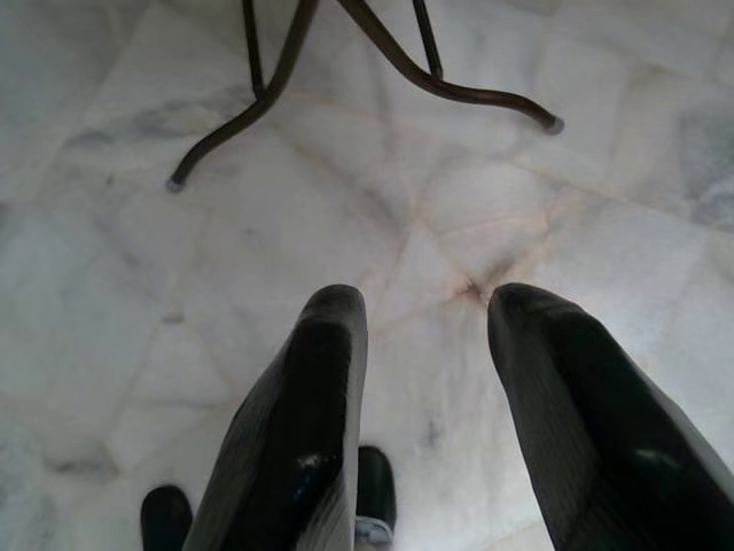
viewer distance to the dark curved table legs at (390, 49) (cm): 54.5
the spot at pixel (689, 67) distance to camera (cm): 81.6
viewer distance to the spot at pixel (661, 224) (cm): 70.2
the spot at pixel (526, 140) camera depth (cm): 75.8
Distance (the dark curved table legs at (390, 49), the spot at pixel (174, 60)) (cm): 51.8
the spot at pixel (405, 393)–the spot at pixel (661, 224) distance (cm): 46.5
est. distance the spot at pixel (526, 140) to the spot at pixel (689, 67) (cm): 34.7
